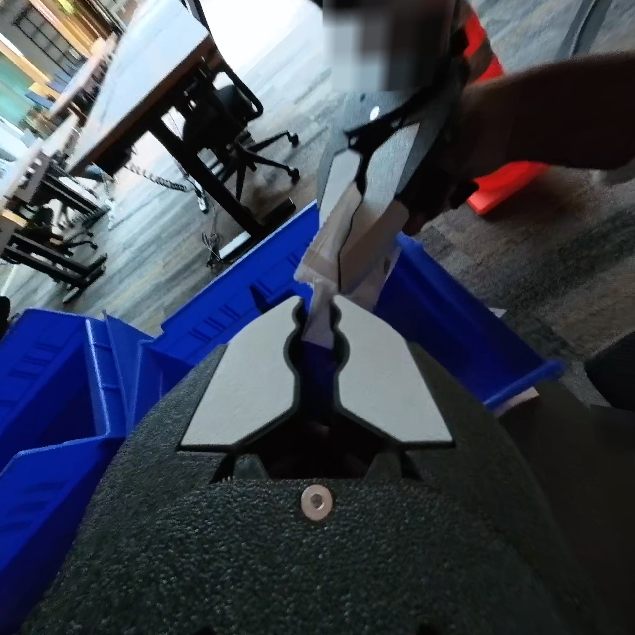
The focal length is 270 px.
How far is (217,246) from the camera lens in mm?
1805

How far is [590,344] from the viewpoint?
0.719 meters

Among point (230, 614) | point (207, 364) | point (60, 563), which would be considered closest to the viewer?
point (230, 614)

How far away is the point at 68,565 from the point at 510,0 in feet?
8.219

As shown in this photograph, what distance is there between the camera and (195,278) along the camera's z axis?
69.36 inches

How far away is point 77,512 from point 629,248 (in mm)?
1295

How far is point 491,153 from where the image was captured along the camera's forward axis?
17.8 cm

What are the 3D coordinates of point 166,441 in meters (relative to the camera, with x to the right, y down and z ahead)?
(-0.037, 0.030, 0.064)

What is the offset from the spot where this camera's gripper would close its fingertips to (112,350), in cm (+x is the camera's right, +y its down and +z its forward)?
(-23.7, 4.7, 16.4)

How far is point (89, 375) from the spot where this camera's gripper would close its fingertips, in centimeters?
29.6

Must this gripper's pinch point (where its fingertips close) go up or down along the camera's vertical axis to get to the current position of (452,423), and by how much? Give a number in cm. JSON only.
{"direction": "down", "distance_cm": 3.6}

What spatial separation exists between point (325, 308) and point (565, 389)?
18.9cm

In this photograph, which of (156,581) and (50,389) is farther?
(50,389)

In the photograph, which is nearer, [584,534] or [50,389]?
[584,534]

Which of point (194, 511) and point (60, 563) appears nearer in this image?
point (194, 511)

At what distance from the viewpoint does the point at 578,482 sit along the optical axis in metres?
0.170

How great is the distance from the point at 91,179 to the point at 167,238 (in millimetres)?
2680

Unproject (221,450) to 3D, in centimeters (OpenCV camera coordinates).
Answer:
(-2.3, 3.1, 6.3)

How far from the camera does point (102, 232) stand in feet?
9.966

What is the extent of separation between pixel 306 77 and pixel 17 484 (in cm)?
297.8

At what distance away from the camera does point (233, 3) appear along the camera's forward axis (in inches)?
186.37

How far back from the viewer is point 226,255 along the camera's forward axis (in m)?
1.656

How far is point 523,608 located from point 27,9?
8003mm

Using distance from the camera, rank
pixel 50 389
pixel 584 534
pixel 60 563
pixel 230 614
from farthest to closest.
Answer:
1. pixel 50 389
2. pixel 60 563
3. pixel 584 534
4. pixel 230 614

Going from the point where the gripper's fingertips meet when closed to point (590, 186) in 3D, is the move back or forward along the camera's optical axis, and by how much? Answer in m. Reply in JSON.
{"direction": "forward", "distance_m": 0.733}

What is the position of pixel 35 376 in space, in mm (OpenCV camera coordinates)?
(-375, 79, 355)

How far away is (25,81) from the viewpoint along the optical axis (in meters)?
4.562
